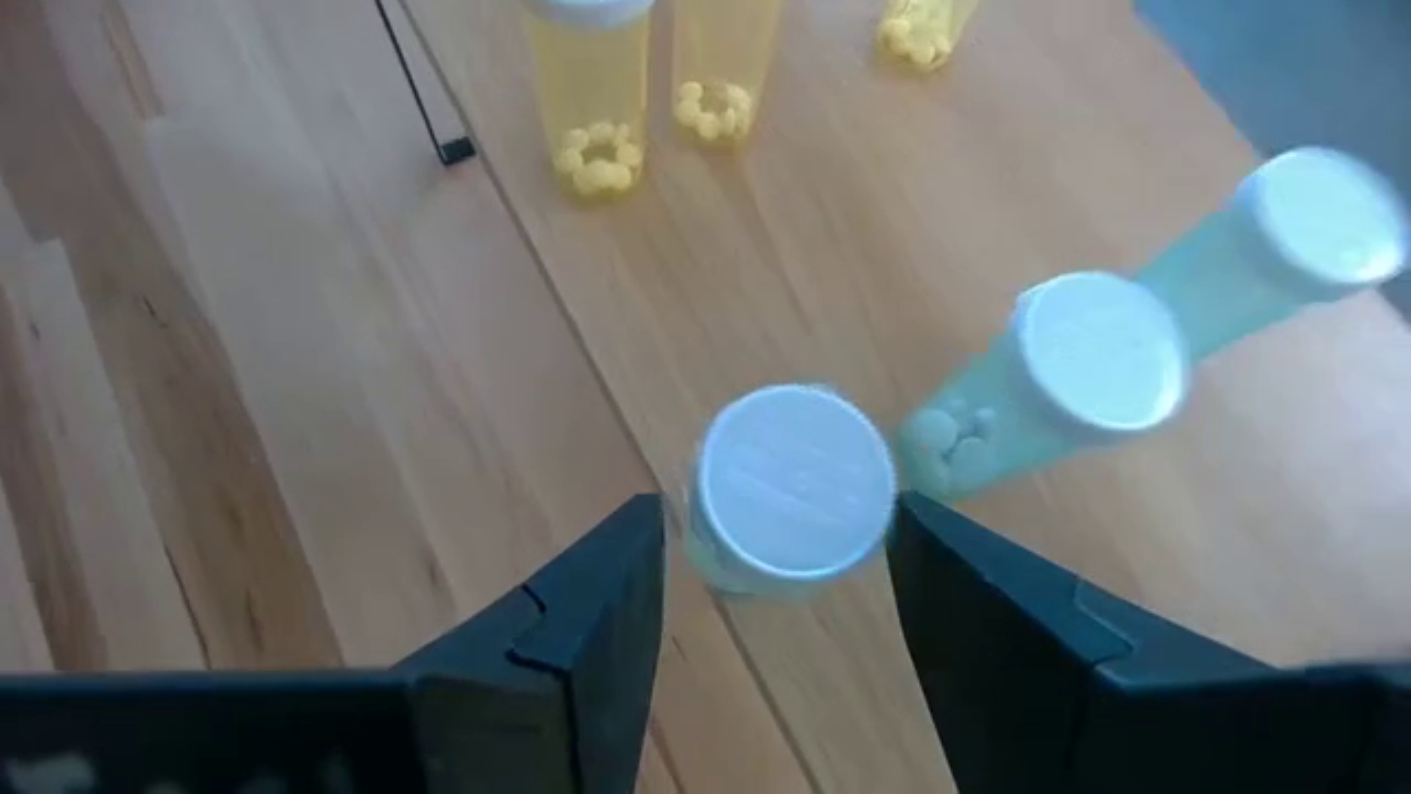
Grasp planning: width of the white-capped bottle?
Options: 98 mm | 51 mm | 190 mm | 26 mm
26 mm
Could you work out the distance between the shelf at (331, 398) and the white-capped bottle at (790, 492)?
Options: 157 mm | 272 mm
272 mm
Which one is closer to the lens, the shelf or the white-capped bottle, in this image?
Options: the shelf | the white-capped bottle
the white-capped bottle
